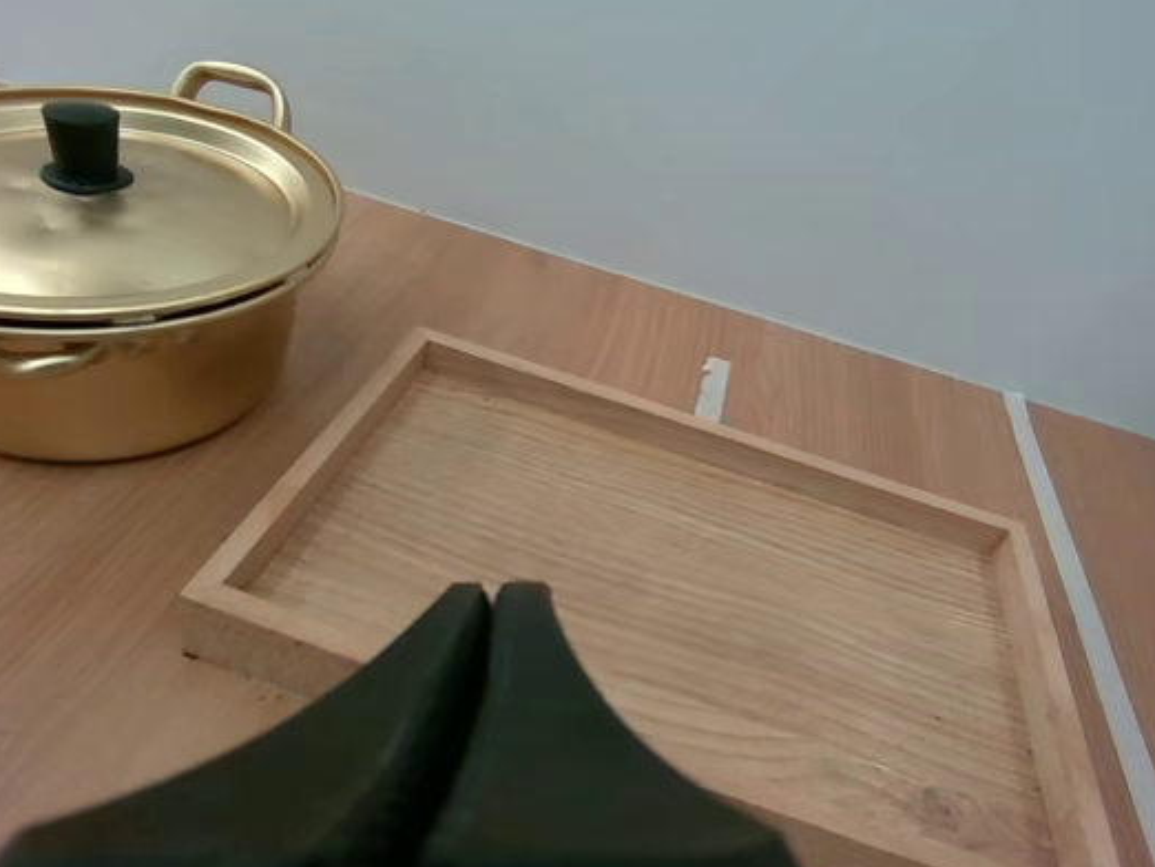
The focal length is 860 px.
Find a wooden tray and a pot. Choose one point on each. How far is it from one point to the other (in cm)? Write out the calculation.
Wooden tray: pixel (633, 556), depth ≈ 30.2 cm
Pot: pixel (91, 279), depth ≈ 25.9 cm
Gap in the image plane ≈ 19.1 cm
Depth gap = 30.2 − 25.9 = 4.3 cm
Straight-line distance = √(gap in the image plane² + depth gap²) = √(19.1² + 4.3²) = 19.6 cm
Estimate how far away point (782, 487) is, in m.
0.350
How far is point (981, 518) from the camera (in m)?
0.338
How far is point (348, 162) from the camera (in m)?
0.498
